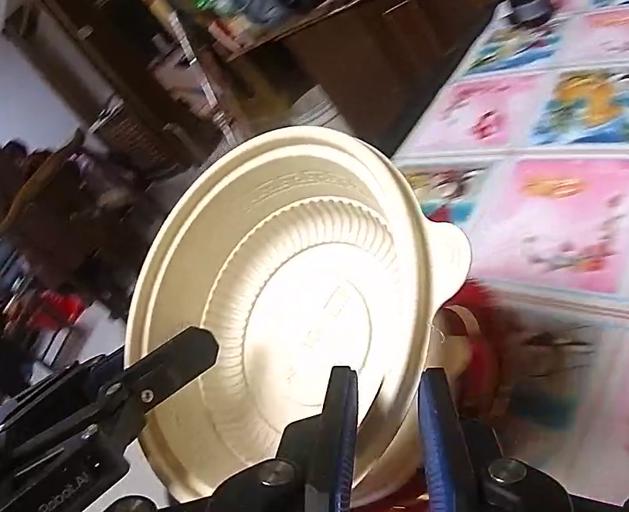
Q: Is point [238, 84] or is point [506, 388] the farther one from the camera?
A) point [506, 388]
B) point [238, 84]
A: B
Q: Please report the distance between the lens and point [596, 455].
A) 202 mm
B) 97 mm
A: A
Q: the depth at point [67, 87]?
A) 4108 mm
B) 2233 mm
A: A
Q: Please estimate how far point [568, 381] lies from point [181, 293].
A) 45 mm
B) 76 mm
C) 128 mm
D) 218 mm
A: D
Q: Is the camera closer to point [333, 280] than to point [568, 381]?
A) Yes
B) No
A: A
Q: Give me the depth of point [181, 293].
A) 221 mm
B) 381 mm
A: A
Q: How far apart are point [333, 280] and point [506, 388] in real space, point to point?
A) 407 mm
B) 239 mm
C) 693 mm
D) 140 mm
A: D
